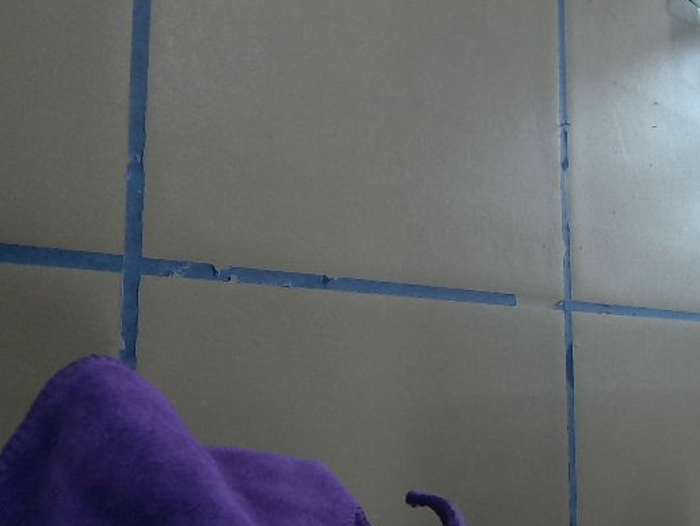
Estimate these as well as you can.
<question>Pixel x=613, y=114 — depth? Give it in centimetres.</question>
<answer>65.6 centimetres</answer>
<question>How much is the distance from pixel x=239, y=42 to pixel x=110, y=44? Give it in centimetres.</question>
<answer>8.2 centimetres</answer>
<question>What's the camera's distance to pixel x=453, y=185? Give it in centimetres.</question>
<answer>50.8 centimetres</answer>
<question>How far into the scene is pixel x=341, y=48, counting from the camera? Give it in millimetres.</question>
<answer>458 millimetres</answer>
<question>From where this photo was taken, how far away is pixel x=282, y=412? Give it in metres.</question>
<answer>0.395 metres</answer>
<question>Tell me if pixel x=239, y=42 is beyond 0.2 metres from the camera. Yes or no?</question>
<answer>yes</answer>
